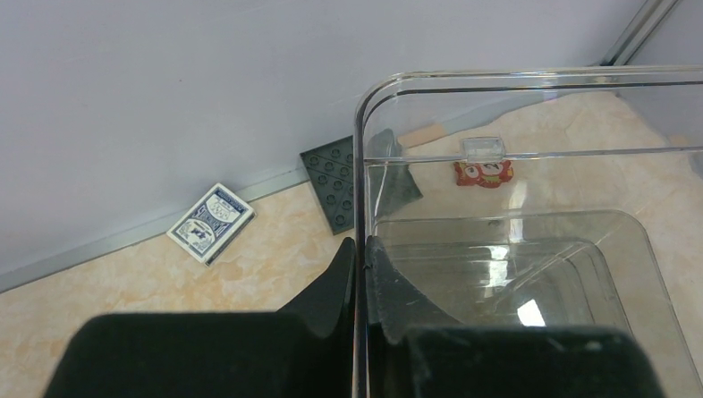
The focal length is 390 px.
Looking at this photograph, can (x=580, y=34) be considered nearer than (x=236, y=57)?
No

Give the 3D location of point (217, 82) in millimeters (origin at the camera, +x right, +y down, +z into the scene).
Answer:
(-134, -117, 389)

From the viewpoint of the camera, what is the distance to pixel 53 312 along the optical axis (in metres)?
0.457

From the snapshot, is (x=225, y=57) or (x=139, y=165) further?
(x=139, y=165)

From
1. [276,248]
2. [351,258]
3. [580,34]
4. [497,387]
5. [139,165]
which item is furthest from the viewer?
[580,34]

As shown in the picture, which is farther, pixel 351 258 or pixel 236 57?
pixel 236 57

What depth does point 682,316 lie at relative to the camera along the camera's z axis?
1.444ft

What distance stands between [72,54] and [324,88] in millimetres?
239

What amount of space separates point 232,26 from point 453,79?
9.71 inches

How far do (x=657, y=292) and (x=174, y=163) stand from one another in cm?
59.6

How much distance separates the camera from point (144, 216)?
1.665 ft

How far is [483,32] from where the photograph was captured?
0.475m

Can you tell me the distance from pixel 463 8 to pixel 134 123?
1.225 feet

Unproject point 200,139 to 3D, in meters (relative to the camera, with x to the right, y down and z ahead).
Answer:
(-0.170, -0.068, 0.441)

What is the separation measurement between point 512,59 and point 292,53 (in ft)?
1.086

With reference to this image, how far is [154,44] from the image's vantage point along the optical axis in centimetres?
33.0

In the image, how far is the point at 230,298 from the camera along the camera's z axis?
461 millimetres

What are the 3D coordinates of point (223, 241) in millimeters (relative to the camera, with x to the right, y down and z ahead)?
(-156, 51, 475)

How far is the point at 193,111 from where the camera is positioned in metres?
0.406

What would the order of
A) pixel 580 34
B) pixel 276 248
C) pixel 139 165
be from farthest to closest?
pixel 580 34 > pixel 276 248 > pixel 139 165

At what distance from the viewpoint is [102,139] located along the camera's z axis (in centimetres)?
39.0

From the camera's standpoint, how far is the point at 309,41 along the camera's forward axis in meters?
0.390

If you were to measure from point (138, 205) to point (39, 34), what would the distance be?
0.791 feet
